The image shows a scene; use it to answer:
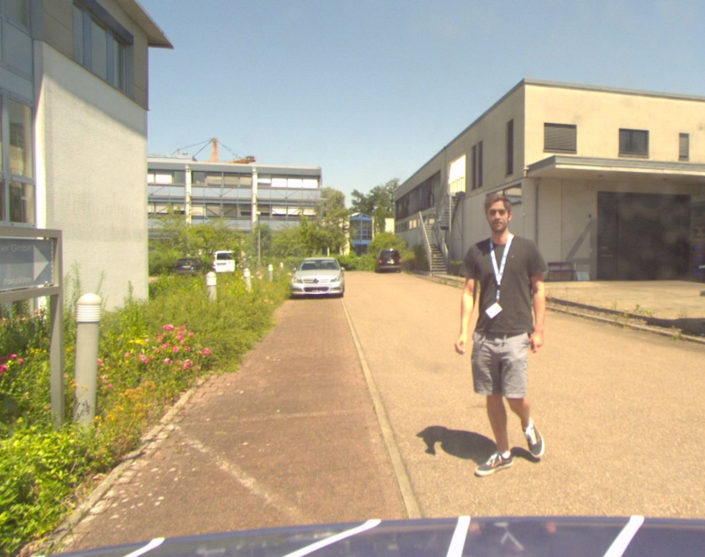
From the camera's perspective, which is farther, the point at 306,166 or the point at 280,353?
the point at 306,166

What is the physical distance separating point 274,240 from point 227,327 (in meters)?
32.6

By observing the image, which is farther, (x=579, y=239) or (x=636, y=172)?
(x=579, y=239)

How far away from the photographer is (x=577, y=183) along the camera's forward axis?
21.7m

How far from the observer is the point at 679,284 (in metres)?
20.3

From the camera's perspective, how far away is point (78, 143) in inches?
569

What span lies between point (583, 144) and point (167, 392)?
21.3 metres

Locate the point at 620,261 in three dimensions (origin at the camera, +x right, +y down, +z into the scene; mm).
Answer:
(12868, -807, 22286)

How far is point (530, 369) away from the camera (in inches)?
125

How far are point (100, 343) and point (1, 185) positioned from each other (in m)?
6.76

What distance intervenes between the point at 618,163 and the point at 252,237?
106ft

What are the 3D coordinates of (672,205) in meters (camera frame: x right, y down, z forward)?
(15.78, -3.61, 22.28)

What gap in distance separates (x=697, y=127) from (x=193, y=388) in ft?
83.6

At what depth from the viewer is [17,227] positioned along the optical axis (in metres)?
12.7

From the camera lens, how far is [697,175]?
1884 centimetres

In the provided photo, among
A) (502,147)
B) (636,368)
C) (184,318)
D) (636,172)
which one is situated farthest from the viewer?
(502,147)

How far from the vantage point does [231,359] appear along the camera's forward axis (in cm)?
737

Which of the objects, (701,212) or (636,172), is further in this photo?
(701,212)

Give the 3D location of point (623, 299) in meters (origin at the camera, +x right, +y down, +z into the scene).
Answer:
(8.30, 0.67, 14.26)

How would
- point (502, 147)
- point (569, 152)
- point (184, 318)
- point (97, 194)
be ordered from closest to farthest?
point (184, 318), point (97, 194), point (569, 152), point (502, 147)

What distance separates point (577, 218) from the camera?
21799 mm

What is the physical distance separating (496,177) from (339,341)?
18.8 metres

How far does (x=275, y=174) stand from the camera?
53.9 meters
